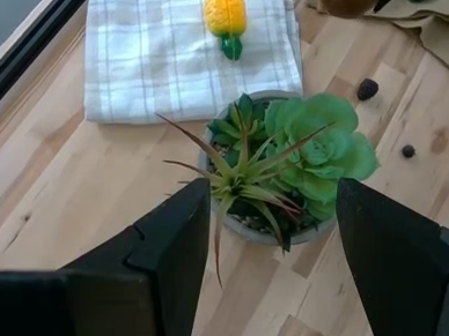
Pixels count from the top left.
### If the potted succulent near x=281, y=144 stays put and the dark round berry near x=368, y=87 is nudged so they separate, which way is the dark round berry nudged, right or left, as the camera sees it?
right

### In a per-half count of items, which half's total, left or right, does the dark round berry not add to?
left

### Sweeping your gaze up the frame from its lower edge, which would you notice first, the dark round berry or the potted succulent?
the potted succulent

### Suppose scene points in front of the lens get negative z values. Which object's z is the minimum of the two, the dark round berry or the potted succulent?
the dark round berry

